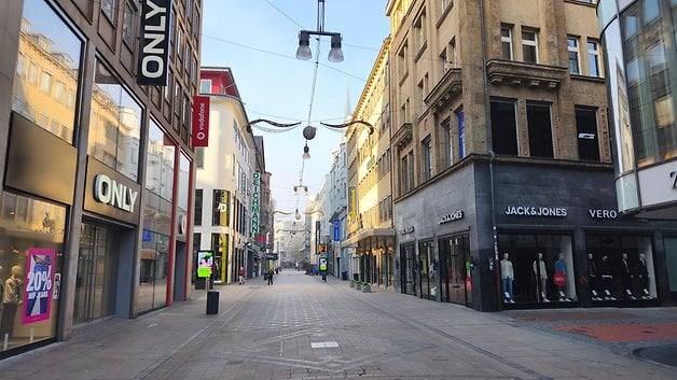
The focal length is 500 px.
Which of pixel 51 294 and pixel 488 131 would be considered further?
pixel 488 131

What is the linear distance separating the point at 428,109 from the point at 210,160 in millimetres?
25152

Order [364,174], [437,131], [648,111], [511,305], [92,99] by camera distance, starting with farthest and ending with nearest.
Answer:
[364,174] → [437,131] → [511,305] → [92,99] → [648,111]

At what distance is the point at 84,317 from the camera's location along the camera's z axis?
47.5 feet

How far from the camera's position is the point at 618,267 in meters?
20.0

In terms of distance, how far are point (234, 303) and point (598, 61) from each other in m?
19.7

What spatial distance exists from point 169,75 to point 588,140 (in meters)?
18.0

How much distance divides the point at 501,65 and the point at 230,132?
99.2ft

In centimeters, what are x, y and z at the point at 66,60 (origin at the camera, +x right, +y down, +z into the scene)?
(-651, -309, 1196)

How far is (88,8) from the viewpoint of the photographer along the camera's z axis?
506 inches

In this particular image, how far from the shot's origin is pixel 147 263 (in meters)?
18.9

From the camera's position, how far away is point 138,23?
55.9ft

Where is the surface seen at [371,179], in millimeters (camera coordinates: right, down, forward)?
(2945, -966, 44781)

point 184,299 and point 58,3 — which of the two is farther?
point 184,299

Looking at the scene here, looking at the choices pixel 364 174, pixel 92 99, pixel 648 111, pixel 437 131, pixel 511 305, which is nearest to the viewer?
pixel 648 111

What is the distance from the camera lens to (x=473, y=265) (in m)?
18.8

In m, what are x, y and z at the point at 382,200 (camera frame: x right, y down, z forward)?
(3.45, 0.85, 39.50)

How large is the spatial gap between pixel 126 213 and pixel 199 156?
2856 centimetres

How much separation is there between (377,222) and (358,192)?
12.8 m

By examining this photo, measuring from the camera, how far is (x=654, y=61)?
1041cm

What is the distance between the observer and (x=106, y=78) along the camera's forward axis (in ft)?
47.3

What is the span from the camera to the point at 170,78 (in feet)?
72.6

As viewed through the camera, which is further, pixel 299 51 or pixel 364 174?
pixel 364 174
